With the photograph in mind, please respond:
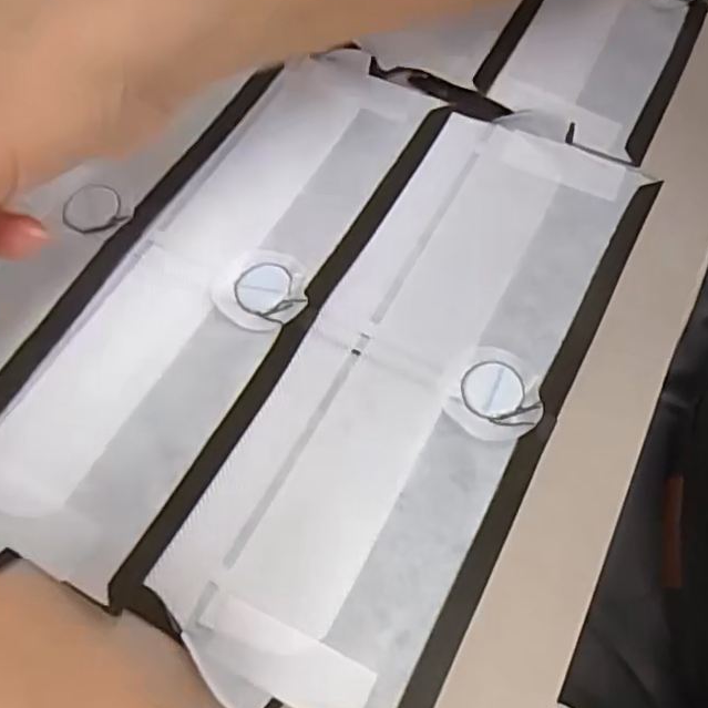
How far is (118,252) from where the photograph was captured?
266mm

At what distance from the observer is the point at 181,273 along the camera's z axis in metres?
0.262

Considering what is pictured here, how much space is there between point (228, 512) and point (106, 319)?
0.087 meters

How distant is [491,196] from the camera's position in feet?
0.896

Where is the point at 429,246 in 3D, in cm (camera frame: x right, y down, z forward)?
(3.0, -4.3, 26.5)

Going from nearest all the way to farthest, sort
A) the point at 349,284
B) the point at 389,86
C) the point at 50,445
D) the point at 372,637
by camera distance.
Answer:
1. the point at 372,637
2. the point at 50,445
3. the point at 349,284
4. the point at 389,86

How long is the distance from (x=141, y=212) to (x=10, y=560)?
13.3cm

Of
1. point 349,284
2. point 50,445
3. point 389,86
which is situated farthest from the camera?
point 389,86

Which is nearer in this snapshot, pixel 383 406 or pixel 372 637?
pixel 372 637

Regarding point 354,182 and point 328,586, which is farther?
point 354,182

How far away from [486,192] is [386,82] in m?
0.071

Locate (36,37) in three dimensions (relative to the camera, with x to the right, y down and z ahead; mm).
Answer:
(-80, -80, 176)

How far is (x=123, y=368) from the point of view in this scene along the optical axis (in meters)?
0.246

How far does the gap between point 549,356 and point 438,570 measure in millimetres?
86

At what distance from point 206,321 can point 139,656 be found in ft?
0.367

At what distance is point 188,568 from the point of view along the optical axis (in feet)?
0.711

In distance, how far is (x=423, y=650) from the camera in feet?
0.670

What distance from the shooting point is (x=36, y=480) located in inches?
9.02

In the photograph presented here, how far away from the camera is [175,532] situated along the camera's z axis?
22.2 centimetres

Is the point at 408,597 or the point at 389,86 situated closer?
the point at 408,597

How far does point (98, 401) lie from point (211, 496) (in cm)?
5.3

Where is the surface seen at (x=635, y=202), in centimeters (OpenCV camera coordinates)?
(11.5, -6.2, 26.7)

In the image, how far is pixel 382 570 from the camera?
8.42 inches
